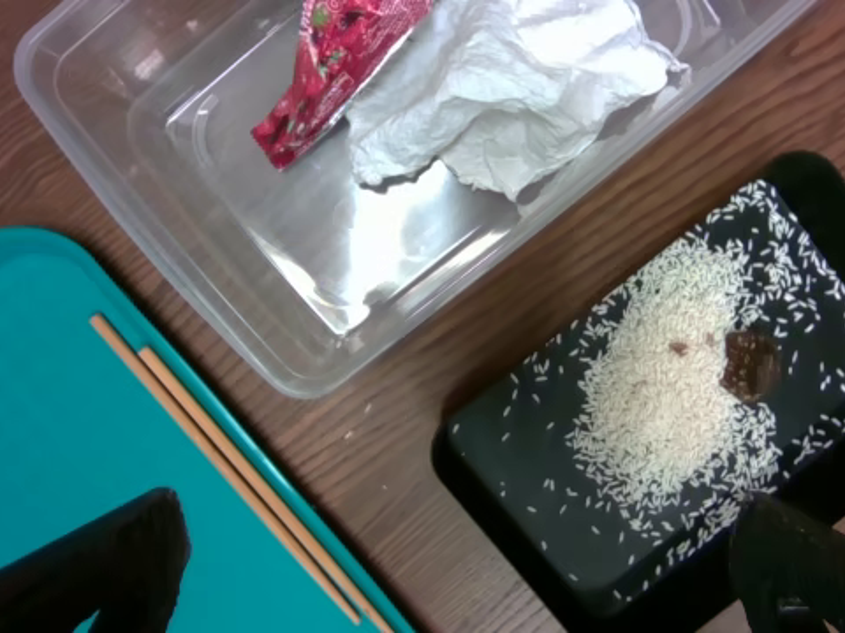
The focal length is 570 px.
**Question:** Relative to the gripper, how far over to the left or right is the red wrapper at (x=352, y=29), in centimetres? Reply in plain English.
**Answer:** The lateral move that lines the hand up with the red wrapper at (x=352, y=29) is 5.3 cm to the left.

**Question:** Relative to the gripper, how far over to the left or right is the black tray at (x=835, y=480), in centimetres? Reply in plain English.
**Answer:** The lateral move that lines the hand up with the black tray at (x=835, y=480) is 23.0 cm to the right.

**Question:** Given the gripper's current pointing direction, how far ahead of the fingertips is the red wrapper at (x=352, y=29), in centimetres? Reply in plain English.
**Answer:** The approach depth from the fingertips to the red wrapper at (x=352, y=29) is about 24.6 cm.

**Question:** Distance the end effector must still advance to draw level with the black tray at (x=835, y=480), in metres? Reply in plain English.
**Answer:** The approach-axis offset between the TCP and the black tray at (x=835, y=480) is 0.202 m.

